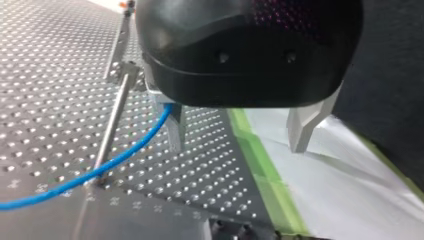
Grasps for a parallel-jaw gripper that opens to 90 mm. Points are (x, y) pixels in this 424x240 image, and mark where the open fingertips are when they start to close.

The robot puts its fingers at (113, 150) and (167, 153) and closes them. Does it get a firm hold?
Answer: Yes

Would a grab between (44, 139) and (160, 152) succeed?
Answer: Yes

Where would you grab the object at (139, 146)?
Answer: [[40, 133], [157, 170]]

